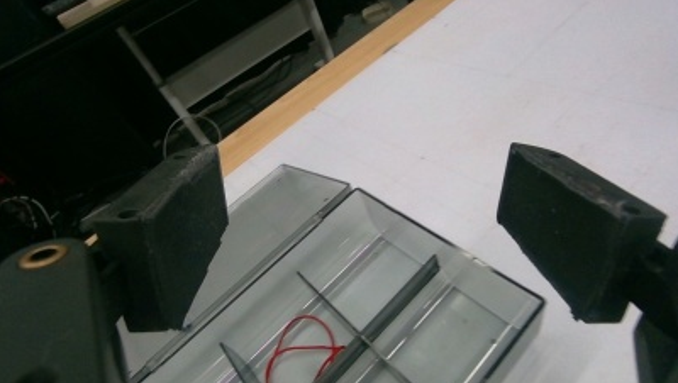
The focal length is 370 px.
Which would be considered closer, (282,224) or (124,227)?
(124,227)

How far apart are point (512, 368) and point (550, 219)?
12.8 centimetres

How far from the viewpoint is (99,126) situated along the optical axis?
1.300m

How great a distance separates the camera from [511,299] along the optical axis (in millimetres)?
186

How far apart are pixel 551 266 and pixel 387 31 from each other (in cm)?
41.4

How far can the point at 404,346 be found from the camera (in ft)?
0.664

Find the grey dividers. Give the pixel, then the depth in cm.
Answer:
(383,312), 21.4 cm

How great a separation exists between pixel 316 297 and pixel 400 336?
6.2 cm

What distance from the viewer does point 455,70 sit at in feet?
1.127

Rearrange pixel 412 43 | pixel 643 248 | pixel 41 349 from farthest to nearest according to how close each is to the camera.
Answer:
pixel 412 43
pixel 643 248
pixel 41 349

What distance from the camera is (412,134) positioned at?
1.015 feet

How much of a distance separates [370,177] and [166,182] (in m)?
0.225

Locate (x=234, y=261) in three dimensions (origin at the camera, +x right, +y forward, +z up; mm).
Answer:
(-82, 291, -55)

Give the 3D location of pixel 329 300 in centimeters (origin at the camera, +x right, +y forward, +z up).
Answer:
(-0.6, 23.7, -7.0)

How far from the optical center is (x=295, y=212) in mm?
299

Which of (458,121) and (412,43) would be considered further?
(412,43)

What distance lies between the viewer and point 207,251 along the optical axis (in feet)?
0.296

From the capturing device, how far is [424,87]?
34.3 centimetres

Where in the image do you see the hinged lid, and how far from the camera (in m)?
[265, 216], 0.309 m
